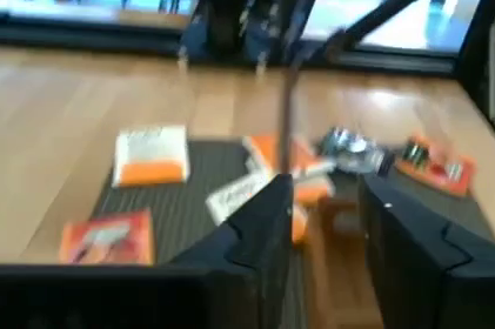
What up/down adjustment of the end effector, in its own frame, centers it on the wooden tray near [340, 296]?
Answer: down 0.160m
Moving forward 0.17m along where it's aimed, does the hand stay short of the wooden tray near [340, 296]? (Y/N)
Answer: N
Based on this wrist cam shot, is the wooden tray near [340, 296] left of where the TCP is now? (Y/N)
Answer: N
